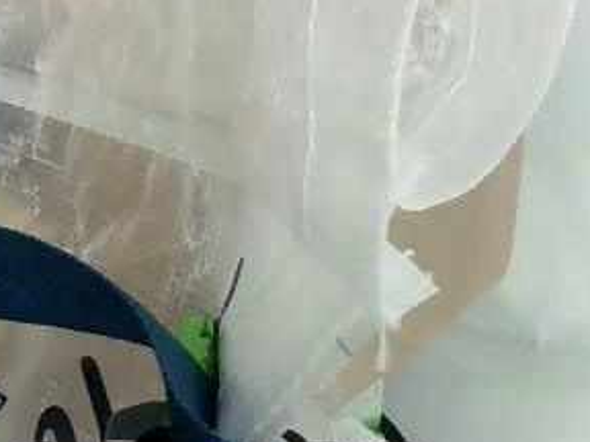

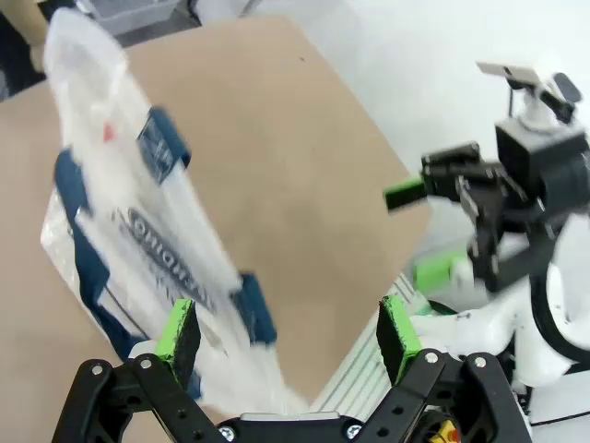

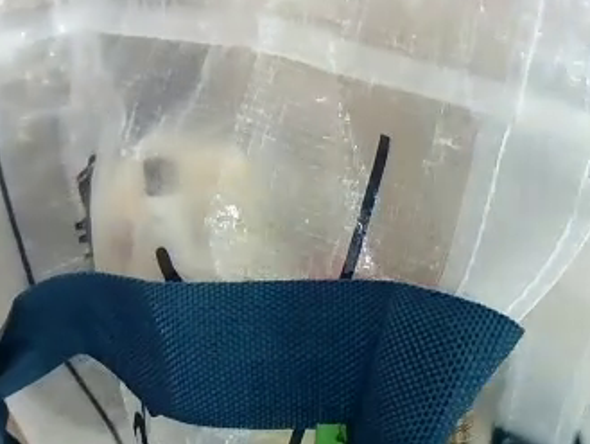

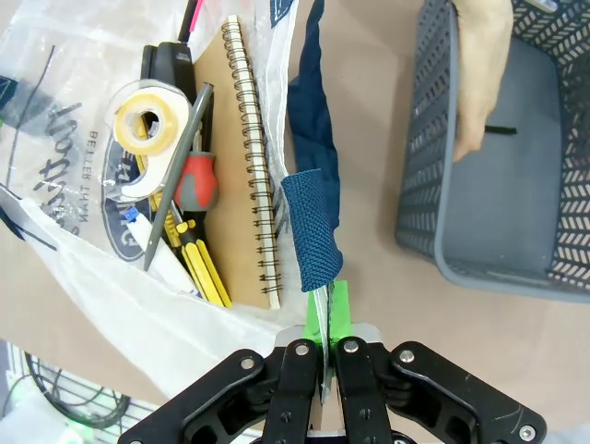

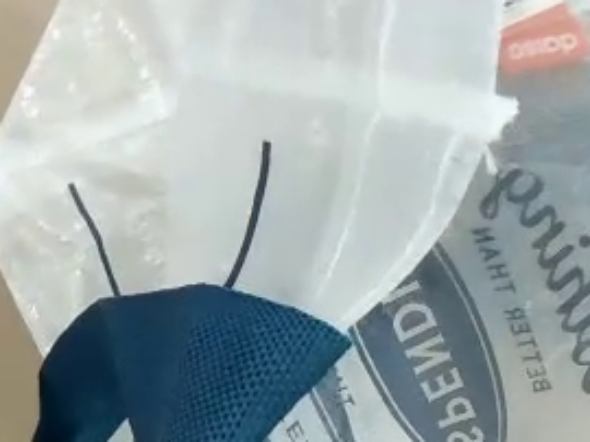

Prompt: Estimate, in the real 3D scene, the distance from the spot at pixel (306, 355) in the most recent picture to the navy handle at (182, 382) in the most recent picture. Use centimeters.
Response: 2.2 cm

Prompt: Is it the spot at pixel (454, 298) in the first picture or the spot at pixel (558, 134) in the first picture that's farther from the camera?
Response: the spot at pixel (558, 134) in the first picture

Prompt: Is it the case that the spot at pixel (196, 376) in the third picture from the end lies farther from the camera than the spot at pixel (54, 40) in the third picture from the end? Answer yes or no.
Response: no

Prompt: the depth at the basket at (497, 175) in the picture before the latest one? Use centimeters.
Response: 32.3 cm

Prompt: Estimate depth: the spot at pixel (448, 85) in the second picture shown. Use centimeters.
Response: 96.7 cm

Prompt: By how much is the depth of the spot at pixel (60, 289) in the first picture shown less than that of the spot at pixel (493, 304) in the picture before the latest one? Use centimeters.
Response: 19.5 cm

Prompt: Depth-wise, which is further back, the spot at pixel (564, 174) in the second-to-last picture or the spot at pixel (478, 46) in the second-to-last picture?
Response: the spot at pixel (564, 174) in the second-to-last picture

